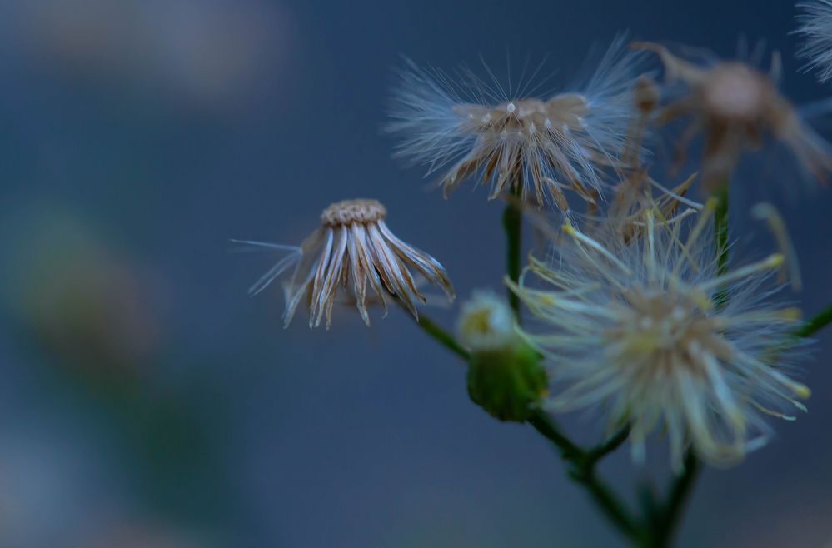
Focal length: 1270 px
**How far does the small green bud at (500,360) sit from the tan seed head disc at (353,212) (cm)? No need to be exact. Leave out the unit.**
1

